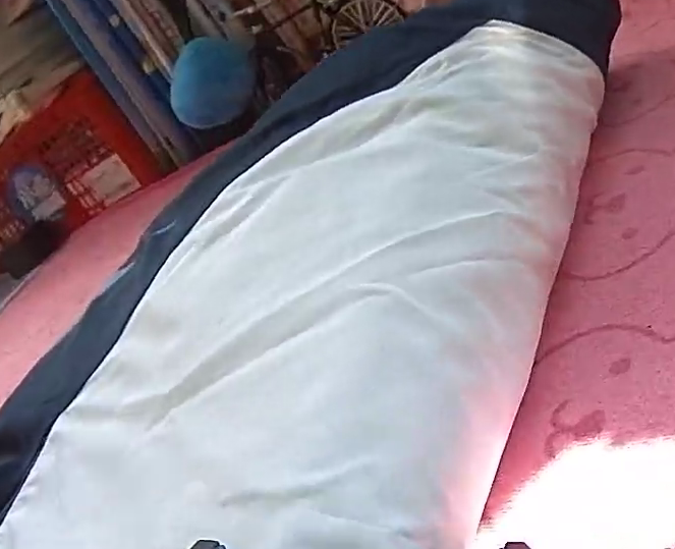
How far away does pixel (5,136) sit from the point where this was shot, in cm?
65.2

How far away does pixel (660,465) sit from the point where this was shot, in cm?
16.1

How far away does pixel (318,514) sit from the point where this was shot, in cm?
14.8

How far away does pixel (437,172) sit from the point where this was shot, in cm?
22.9

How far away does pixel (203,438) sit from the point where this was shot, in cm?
18.9

